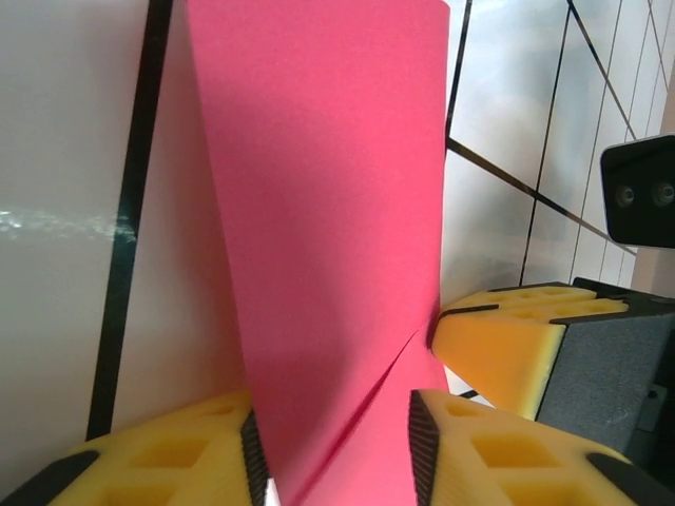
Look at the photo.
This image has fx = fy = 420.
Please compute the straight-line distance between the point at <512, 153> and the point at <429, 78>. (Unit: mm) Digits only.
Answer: 78
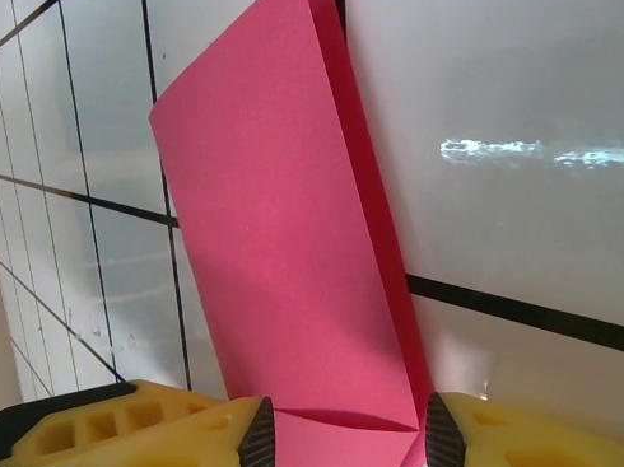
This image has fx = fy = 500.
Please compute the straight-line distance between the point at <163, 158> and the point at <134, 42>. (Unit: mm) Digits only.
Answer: 49
